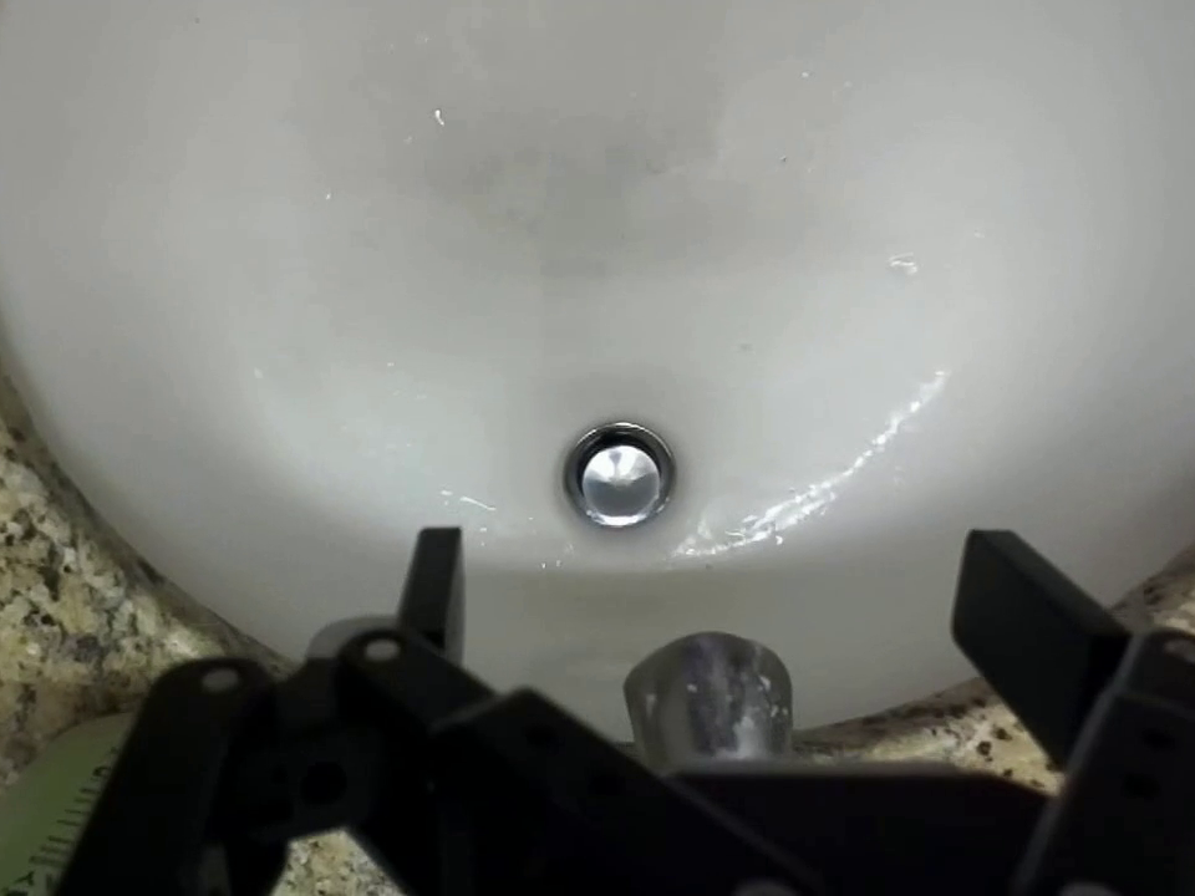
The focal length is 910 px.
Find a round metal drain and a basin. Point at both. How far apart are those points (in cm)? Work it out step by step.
Round metal drain: pixel (621, 458), depth ~ 29.4 cm
Basin: pixel (903, 244), depth ~ 27.3 cm
Difference across the image ~ 10.5 cm
Depth difference = 29.4 - 27.3 = 2.1 cm
Straight-line distance = sqrt(difference across the image**2 + depth difference**2) = sqrt(10.5**2 + 2.1**2) = 10.7 cm
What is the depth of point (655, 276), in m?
0.276
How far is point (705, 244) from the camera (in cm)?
27.2
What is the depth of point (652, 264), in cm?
27.4
